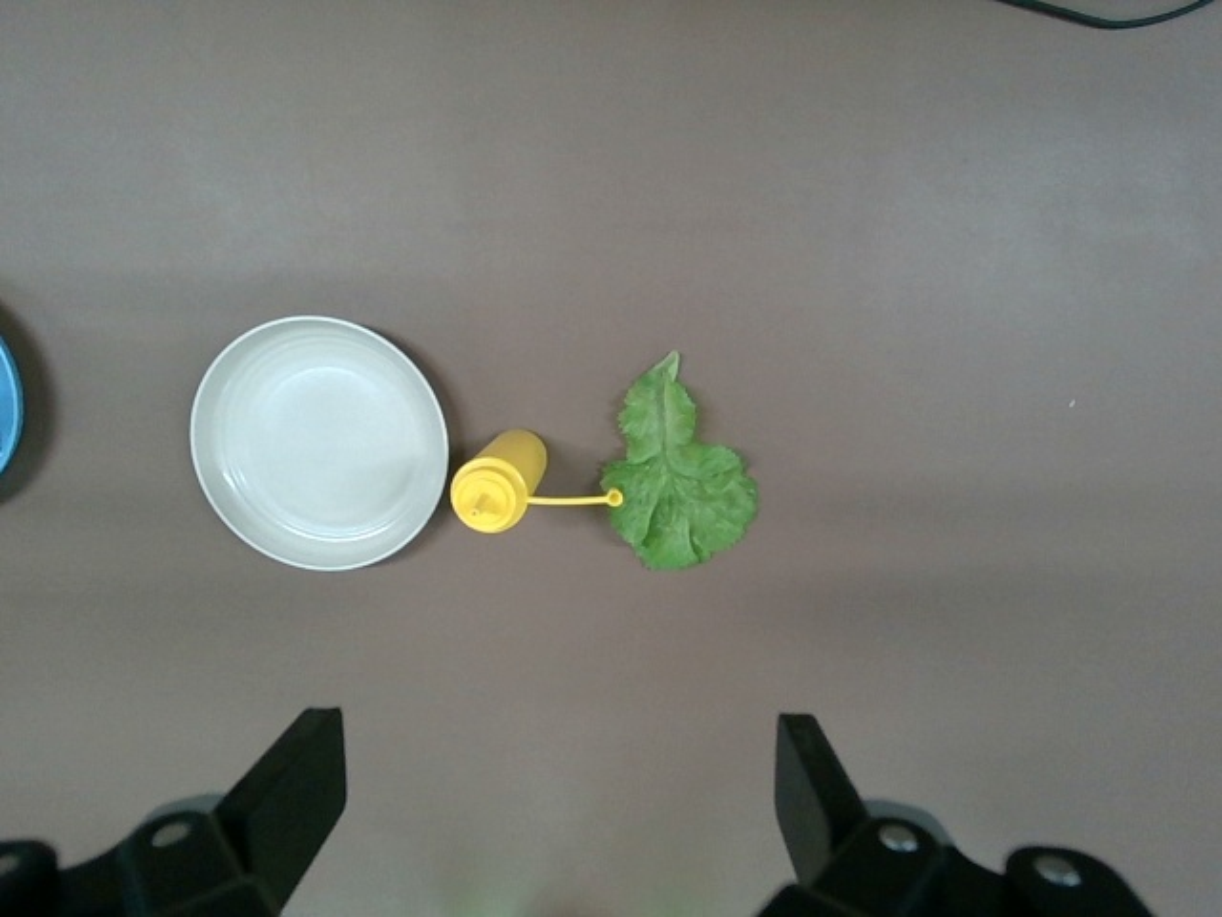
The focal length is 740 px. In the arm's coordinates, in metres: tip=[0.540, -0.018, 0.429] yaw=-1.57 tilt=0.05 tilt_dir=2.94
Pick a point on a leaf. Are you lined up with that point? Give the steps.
Leaf: pixel (690, 488)
Where the gripper would land: (602, 448)
Gap right in the image ≈ 0.069 m
Gap up in the image ≈ -0.030 m
Image right, in the arm's axes = (cos(yaw), sin(yaw)) = (cos(-1.57), sin(-1.57)) = (0.001, -1.000)
Image up, in the arm's axes = (-sin(yaw), cos(yaw)) = (1.000, 0.001)
Move = gap right * image right + gap up * image up = 0.069 * (0.001, -1.000) + (-0.030) * (1.000, 0.001) = (-0.030, -0.069) m
New position = tip + move = (0.540, -0.018) + (-0.030, -0.069) = (0.510, -0.087) m
Length of the move = sqrt((-0.030)^2 + (-0.069)^2) = 0.075 m
Lined up (within 0.02 m)? 0.075 >= 0.02, so no
